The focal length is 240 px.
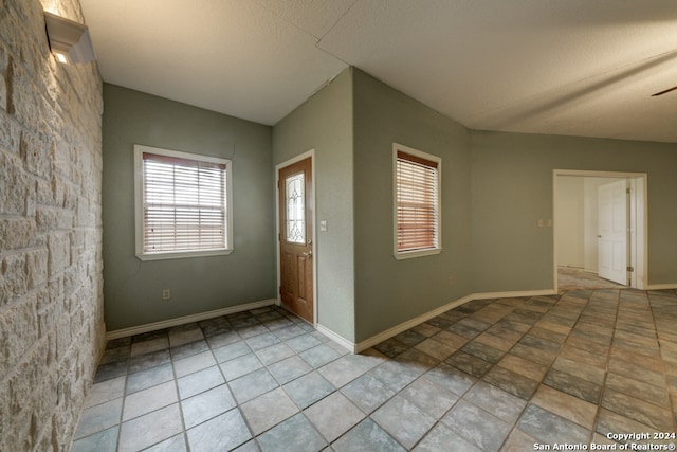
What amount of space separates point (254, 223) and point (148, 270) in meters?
1.34

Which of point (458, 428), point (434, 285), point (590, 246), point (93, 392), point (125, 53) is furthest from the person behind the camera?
point (590, 246)

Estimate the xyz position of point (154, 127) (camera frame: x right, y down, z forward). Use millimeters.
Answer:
(-2147, -1151, 2768)

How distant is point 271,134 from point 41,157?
2.81 meters

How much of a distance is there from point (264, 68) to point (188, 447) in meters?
2.95

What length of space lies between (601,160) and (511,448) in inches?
205

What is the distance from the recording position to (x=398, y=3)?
1.62 m

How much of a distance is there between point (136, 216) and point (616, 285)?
7.92 meters

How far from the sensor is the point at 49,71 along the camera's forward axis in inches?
45.4

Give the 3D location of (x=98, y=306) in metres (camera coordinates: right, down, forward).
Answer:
(-2.24, 0.75, 2.21)

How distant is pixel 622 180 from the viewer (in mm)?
4559

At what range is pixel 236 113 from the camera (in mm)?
3223

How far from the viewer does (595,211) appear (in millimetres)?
5629

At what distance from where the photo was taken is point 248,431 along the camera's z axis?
1432 millimetres

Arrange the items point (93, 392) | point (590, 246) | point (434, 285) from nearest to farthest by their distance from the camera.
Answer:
point (93, 392)
point (434, 285)
point (590, 246)

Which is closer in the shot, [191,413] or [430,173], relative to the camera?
[191,413]

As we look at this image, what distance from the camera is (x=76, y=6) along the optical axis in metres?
1.57

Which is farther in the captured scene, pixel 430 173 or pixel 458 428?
pixel 430 173

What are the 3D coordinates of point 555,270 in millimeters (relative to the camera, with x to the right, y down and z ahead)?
(3715, 759, 4043)

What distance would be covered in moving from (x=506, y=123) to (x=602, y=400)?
343 centimetres

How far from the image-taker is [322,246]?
2670 millimetres

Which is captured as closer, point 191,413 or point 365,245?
point 191,413

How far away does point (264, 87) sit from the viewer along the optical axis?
8.62 ft
